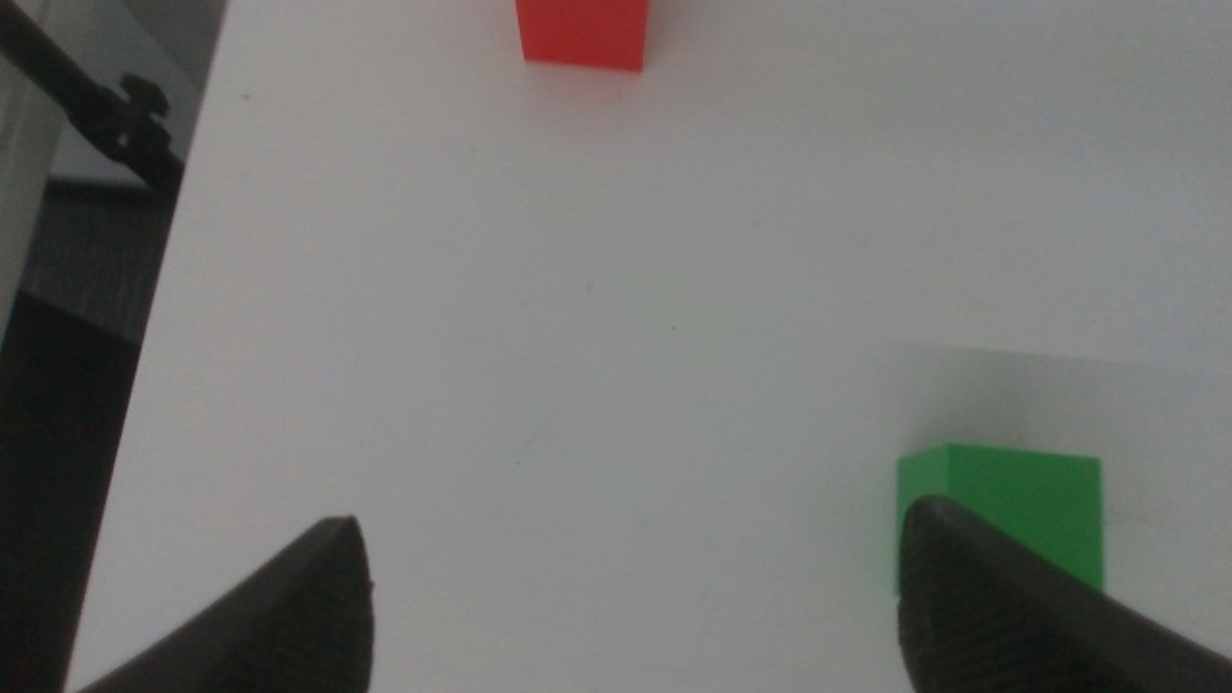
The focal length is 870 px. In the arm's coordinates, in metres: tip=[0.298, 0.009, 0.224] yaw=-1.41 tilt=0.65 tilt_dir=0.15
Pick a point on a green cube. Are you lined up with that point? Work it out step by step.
Green cube: pixel (1028, 489)
Spot straight below the gripper: (639, 576)
Error right in the image ≈ 0.122 m
Error up in the image ≈ 0.021 m
Image right, in the arm's axes = (cos(yaw), sin(yaw)) = (cos(-1.41), sin(-1.41)) = (0.160, -0.987)
Image up, in the arm's axes = (-sin(yaw), cos(yaw)) = (0.987, 0.160)
Move = error right * image right + error up * image up = 0.122 * (0.160, -0.987) + 0.021 * (0.987, 0.160) = (0.040, -0.117) m
Target = tip + move = (0.298, 0.009) + (0.040, -0.117) = (0.338, -0.108) m
Distance to move = sqrt(0.040^2 + (-0.117)^2) = 0.124 m
Lined up (within 0.02 m)? 0.124 >= 0.02, so no
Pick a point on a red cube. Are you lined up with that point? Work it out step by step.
Red cube: pixel (580, 31)
Spot straight below the gripper: (639, 576)
Error right in the image ≈ -0.014 m
Error up in the image ≈ 0.208 m
Image right, in the arm's axes = (cos(yaw), sin(yaw)) = (cos(-1.41), sin(-1.41)) = (0.160, -0.987)
Image up, in the arm's axes = (-sin(yaw), cos(yaw)) = (0.987, 0.160)
Move = error right * image right + error up * image up = -0.014 * (0.160, -0.987) + 0.208 * (0.987, 0.160) = (0.203, 0.047) m
Target = tip + move = (0.298, 0.009) + (0.203, 0.047) = (0.501, 0.056) m
Distance to move = sqrt(0.203^2 + 0.047^2) = 0.208 m
Lined up (within 0.02 m)? 0.208 >= 0.02, so no
